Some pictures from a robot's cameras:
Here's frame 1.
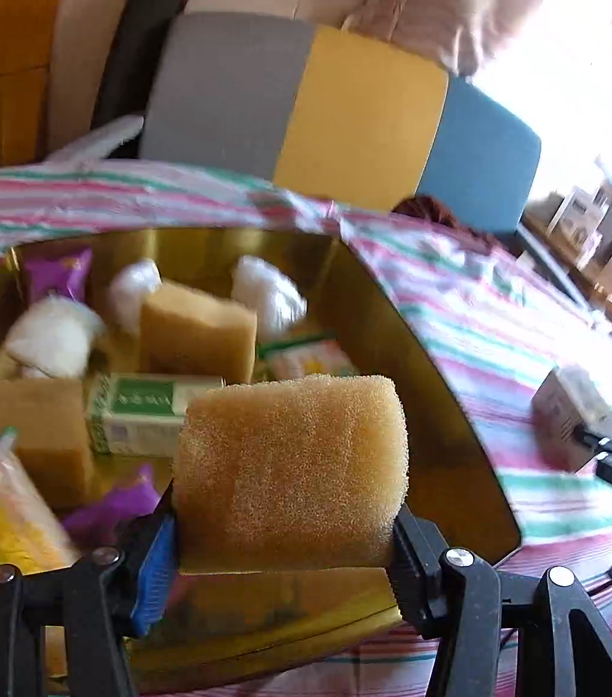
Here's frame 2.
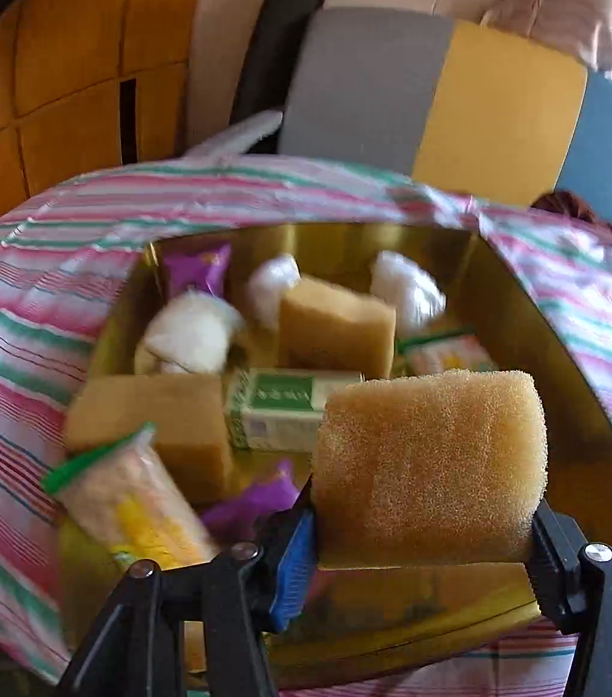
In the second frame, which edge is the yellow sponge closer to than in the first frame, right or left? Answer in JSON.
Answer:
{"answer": "right"}
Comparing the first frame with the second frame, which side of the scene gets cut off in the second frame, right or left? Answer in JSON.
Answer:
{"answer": "right"}
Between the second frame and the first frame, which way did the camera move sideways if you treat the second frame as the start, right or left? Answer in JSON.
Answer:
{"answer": "right"}
